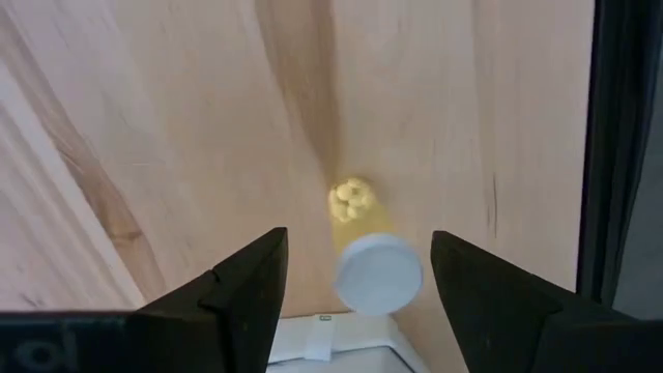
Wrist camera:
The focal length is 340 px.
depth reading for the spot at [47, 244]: 152 millimetres.
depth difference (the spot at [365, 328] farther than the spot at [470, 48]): 26 millimetres.
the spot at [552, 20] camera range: 145 millimetres.
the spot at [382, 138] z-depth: 154 millimetres.
